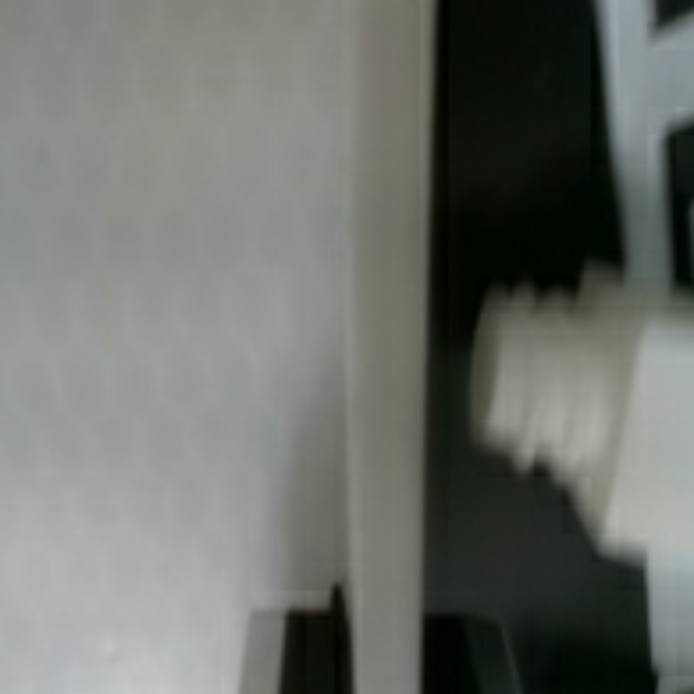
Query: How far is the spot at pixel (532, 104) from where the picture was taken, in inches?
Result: 5.2 in
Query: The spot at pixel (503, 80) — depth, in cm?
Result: 13.2 cm
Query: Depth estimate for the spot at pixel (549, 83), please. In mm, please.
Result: 132 mm
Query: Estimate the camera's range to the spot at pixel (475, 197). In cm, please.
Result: 13.7 cm
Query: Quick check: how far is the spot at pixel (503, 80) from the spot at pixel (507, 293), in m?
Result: 0.029 m
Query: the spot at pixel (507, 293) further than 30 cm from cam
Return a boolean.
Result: false
